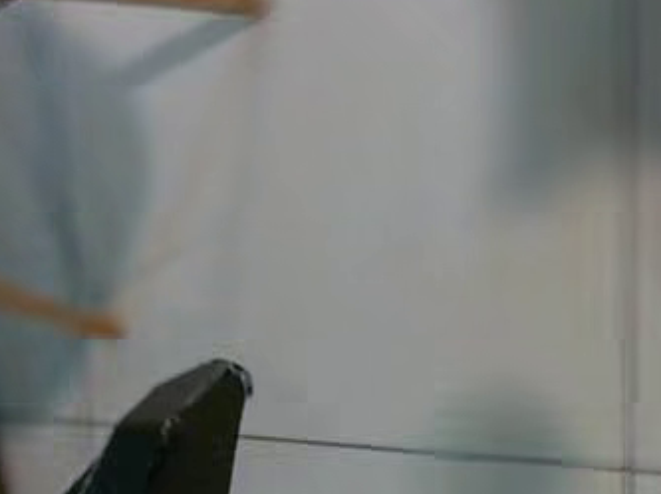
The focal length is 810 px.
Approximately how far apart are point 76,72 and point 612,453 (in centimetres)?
66.1

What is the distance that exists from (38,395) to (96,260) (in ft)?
0.578

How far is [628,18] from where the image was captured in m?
0.599

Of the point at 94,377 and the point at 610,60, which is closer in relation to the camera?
the point at 610,60

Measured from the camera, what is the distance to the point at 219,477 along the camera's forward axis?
10.1 cm

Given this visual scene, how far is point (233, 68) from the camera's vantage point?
811 mm

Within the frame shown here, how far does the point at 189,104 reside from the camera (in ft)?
2.747

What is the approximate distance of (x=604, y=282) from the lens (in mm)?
607

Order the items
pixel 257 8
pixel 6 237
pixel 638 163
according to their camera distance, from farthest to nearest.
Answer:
pixel 6 237
pixel 257 8
pixel 638 163

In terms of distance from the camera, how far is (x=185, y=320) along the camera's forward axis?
0.843 metres

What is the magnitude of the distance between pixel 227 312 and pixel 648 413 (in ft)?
1.382

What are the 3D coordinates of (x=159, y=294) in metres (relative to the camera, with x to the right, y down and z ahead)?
(-0.173, 0.050, 0.857)

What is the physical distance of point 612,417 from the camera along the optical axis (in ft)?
1.986

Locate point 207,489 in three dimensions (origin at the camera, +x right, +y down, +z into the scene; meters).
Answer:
(-0.014, 0.029, 0.095)

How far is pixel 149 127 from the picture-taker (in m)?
0.860

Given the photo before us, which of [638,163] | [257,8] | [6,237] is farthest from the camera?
[6,237]

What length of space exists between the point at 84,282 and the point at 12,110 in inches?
8.00

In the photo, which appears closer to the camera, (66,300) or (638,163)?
(638,163)

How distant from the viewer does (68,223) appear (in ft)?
2.960

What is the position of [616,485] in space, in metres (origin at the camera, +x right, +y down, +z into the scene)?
(0.226, 0.189, 0.602)

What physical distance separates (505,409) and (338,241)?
0.221m

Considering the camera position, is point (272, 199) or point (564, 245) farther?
point (272, 199)

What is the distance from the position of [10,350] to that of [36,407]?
7.1cm
